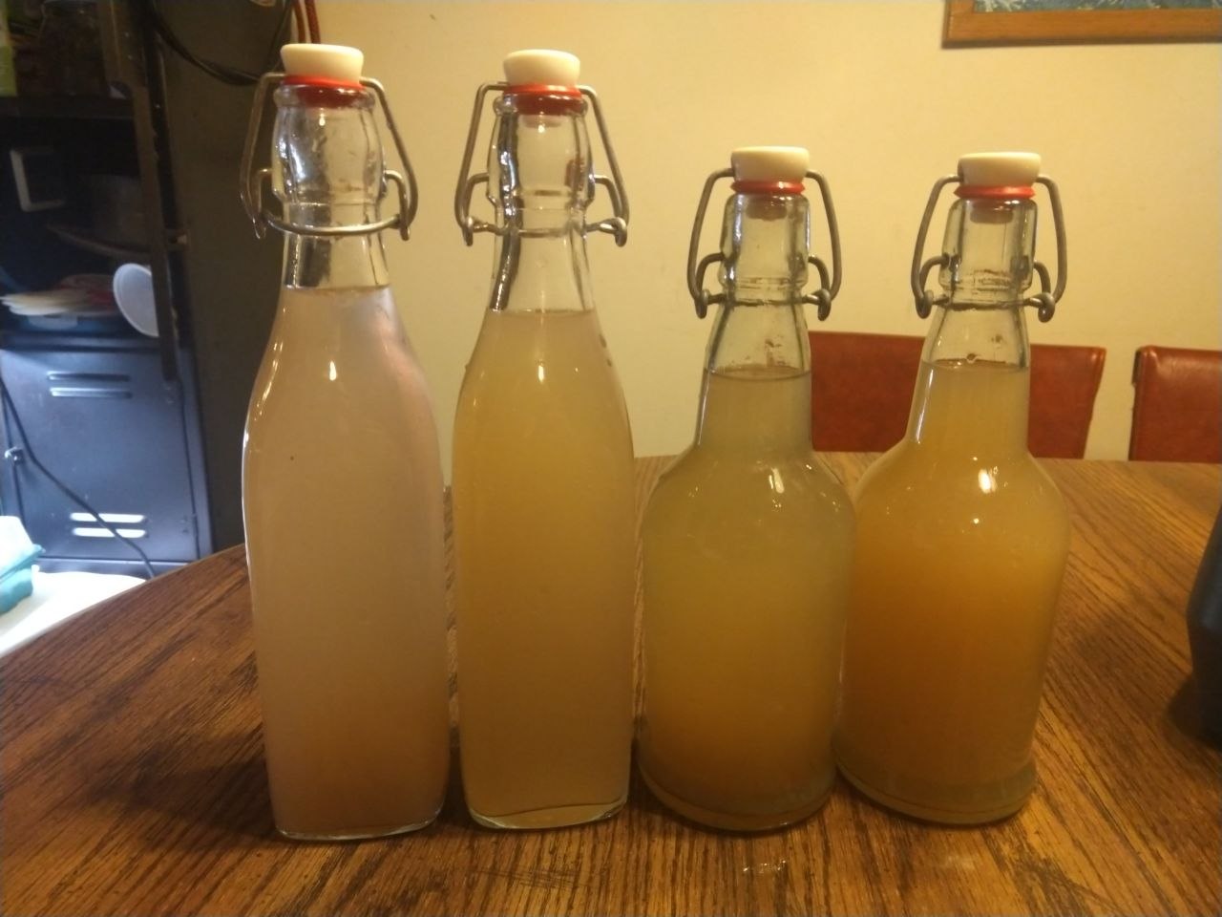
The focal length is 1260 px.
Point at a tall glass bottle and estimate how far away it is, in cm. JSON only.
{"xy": [340, 485], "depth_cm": 43.1}
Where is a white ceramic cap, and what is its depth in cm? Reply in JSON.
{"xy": [1000, 169], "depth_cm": 43.3}
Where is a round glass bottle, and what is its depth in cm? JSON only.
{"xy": [750, 544], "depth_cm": 44.1}
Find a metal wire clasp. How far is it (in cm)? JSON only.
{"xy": [263, 174], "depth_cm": 44.5}
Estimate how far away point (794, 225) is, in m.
0.434
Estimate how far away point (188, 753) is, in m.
0.521
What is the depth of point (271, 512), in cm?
43.3
